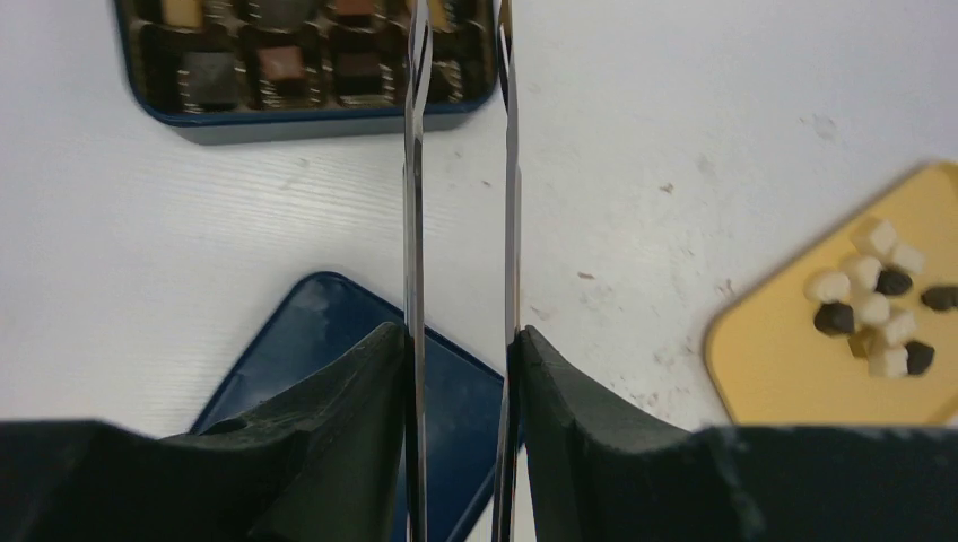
Question: Which side of the photo is the cream cube seen at <872, 237> not on, right or left?
Answer: Left.

Question: Reading the photo right to left like a line of Arabic text, do you come to the yellow tray seen at <790, 377> after or before the photo's centre?
Answer: Before.

Question: If this photo were placed immediately to the right of another photo, would the yellow tray seen at <790, 377> be closer to the join than to this photo's outer edge?
Answer: No.

